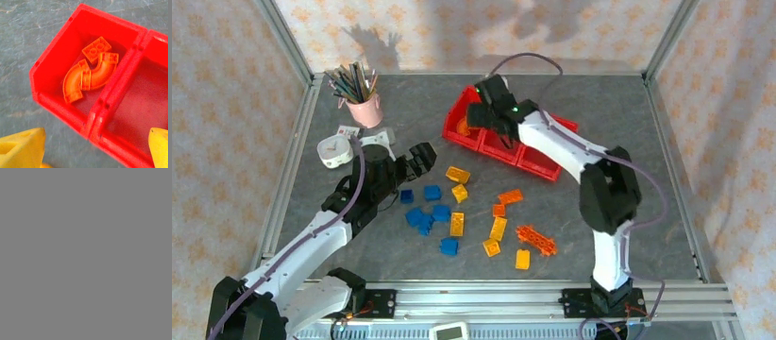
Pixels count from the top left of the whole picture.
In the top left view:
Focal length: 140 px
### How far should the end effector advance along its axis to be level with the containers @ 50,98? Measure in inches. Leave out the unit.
4.8

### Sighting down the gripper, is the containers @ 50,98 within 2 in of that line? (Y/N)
N

